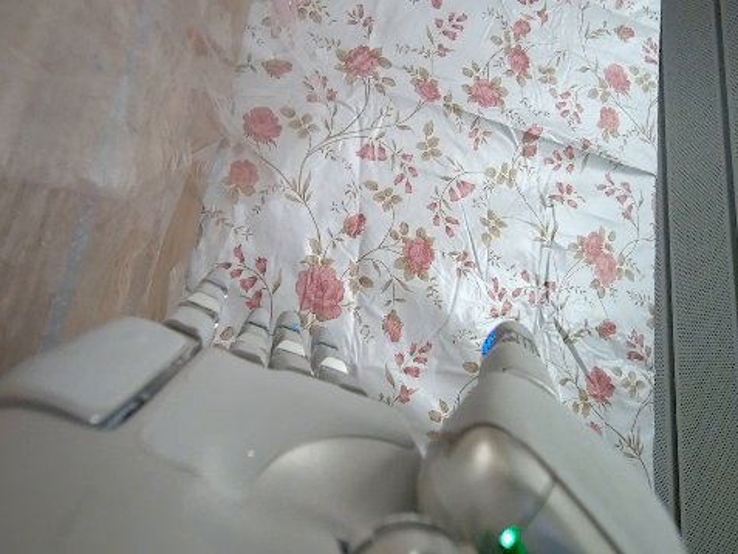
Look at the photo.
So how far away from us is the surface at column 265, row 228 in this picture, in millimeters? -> 536
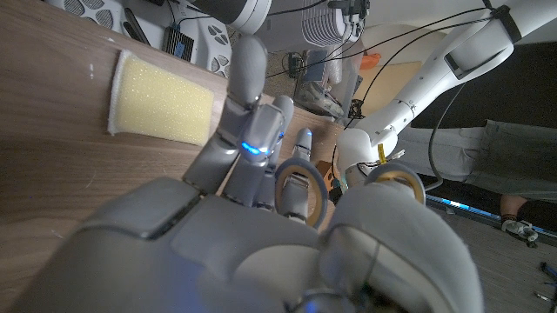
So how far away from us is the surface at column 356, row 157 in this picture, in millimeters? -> 375
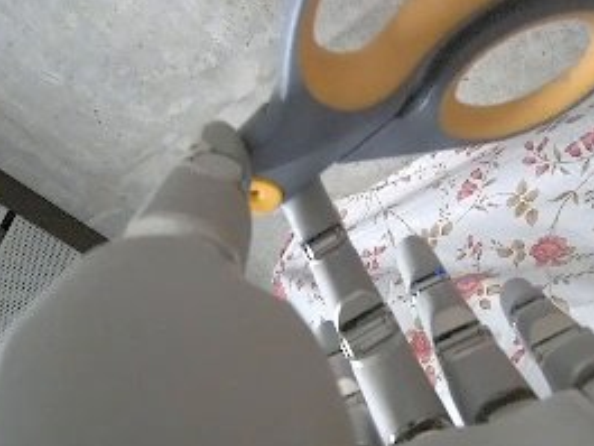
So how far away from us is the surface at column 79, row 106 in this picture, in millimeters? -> 1228
